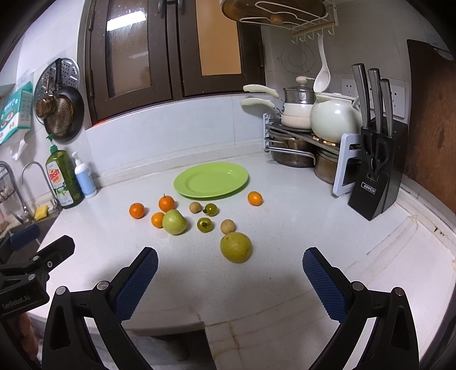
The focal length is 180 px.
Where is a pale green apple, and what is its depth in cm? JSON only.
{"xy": [174, 221], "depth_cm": 31.8}
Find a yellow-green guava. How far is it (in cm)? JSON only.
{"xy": [236, 247], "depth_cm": 25.2}
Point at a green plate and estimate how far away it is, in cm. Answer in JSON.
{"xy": [211, 179], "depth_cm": 52.7}
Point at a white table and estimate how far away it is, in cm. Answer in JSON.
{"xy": [299, 216], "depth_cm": 35.7}
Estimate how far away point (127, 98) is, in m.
0.519
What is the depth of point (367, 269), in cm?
21.5
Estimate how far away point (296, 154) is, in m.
0.535
